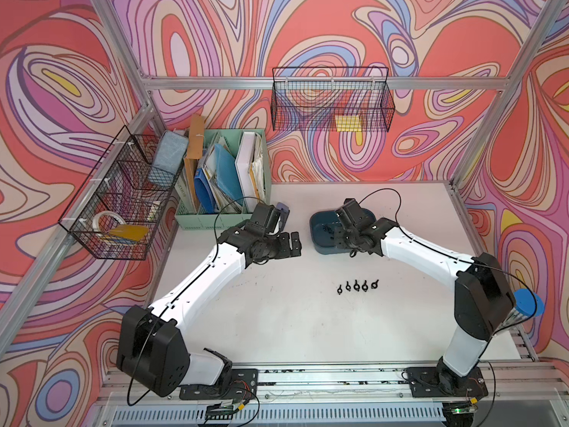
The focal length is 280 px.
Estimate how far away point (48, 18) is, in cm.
60.0
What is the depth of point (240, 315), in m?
0.877
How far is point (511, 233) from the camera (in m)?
0.937
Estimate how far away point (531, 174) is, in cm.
83.9
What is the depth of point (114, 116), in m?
0.807
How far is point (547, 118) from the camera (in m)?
0.782
